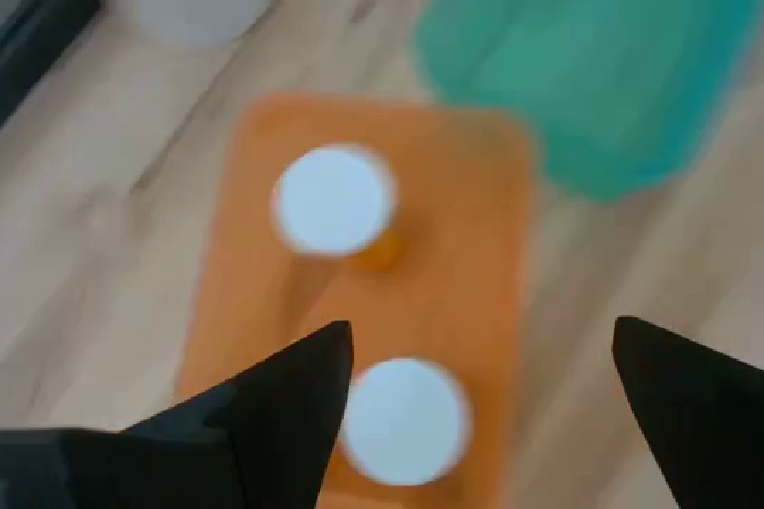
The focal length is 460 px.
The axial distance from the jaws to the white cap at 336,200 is 8.1 cm.
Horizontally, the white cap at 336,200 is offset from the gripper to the left.
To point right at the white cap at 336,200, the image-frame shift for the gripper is up.
